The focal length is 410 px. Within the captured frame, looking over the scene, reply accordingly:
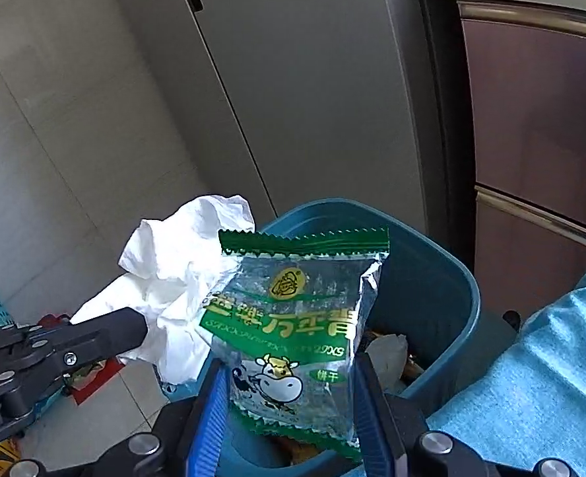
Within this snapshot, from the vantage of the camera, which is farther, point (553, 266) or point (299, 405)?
point (553, 266)

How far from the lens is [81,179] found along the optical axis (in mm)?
1167

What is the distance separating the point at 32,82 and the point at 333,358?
125.7 cm

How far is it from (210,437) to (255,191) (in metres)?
1.085

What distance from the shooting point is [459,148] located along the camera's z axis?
0.648 meters

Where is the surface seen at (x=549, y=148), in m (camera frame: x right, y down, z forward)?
(0.371, -0.137, 0.496)

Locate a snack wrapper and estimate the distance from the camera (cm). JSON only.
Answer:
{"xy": [296, 334], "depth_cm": 11.7}

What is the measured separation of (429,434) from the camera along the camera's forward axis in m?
0.076

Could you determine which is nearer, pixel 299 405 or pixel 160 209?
pixel 299 405

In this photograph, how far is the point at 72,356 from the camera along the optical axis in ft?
0.456

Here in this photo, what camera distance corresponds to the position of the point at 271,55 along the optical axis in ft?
2.303

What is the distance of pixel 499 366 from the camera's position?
0.453 ft

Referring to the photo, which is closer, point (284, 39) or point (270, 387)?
point (270, 387)

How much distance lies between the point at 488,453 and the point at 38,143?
4.268 feet

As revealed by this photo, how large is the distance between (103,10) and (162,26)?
0.940 feet

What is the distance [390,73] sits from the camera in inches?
20.91

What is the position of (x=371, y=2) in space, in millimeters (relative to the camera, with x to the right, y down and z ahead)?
(105, -316, 469)

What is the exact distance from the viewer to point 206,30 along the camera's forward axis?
2.619 feet
